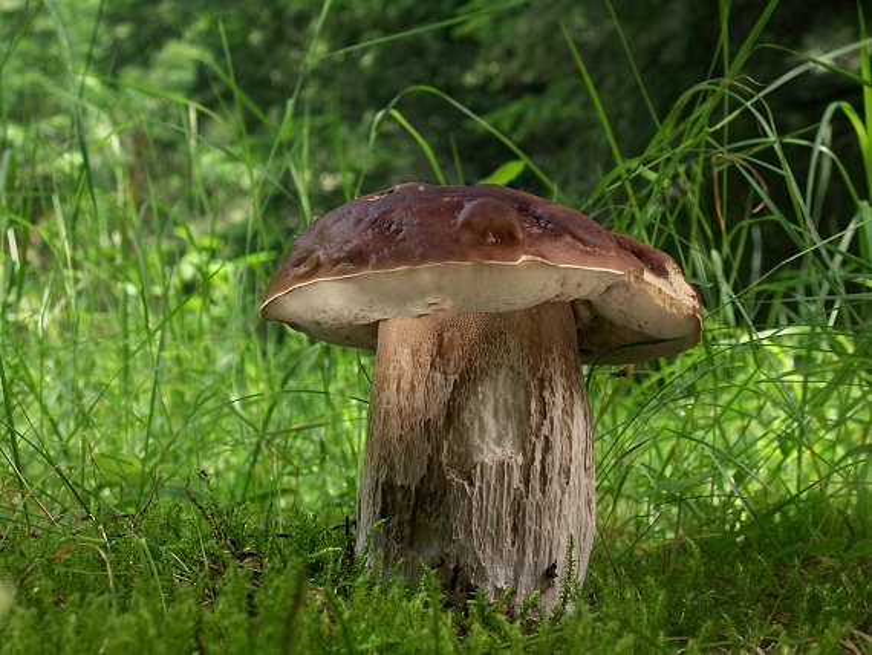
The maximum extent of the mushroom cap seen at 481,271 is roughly five inches.
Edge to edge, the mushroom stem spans three inches.
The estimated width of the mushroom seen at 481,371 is six inches.
